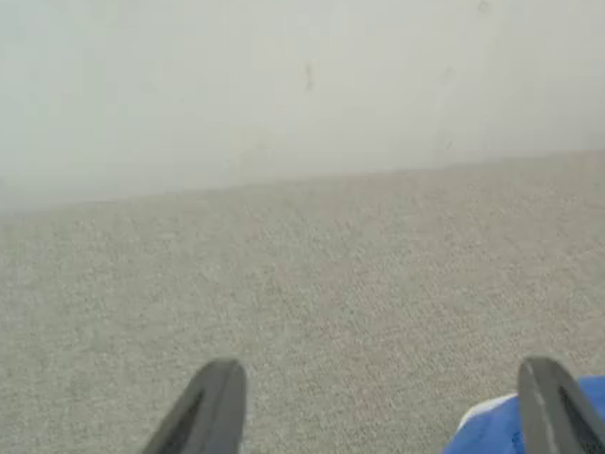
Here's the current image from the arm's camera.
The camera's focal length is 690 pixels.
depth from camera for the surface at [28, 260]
12.7 inches
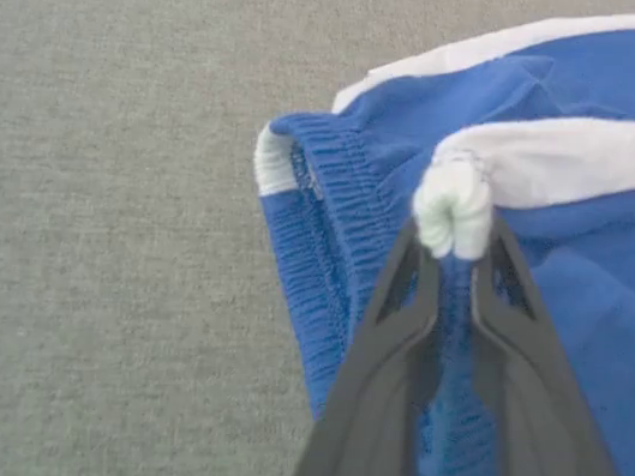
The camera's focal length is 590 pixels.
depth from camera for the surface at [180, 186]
8.2 inches
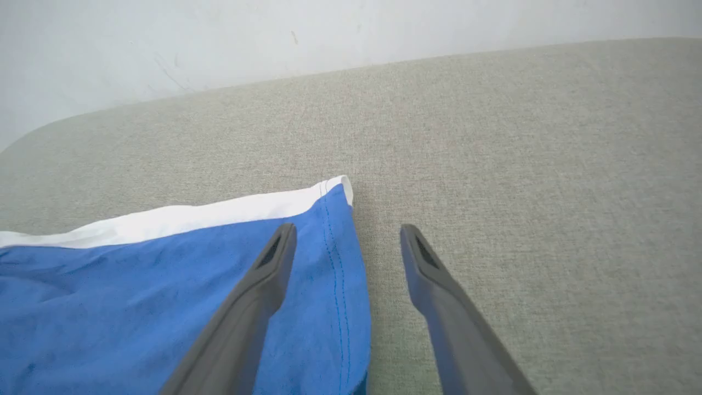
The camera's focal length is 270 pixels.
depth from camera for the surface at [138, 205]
8.8 inches
